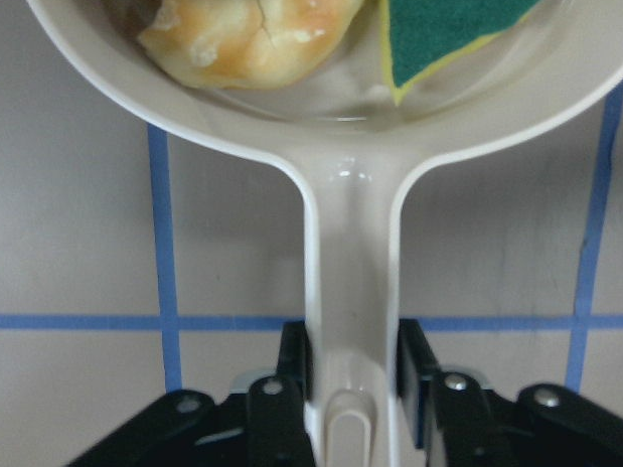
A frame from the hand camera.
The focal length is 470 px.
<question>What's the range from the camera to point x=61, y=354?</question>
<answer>Depth: 30.3 cm.</answer>
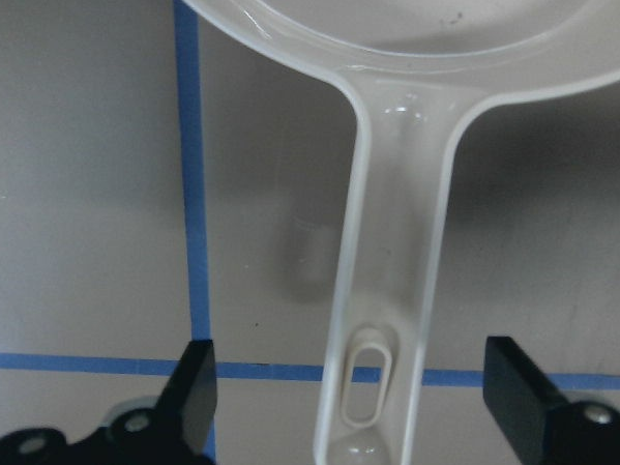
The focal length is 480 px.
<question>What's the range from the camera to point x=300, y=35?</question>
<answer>Depth: 19.1 cm.</answer>
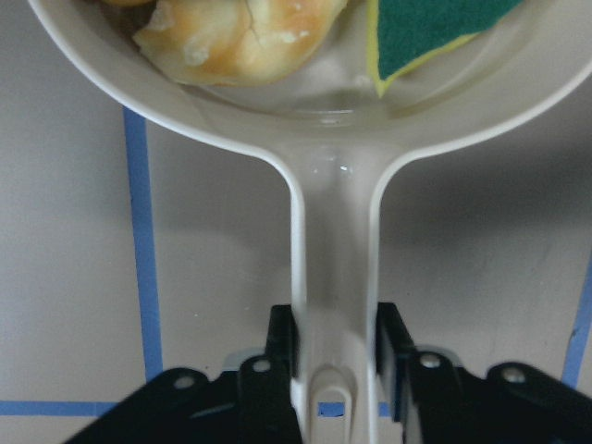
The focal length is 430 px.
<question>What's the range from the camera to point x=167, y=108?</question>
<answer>Depth: 15.0 cm.</answer>
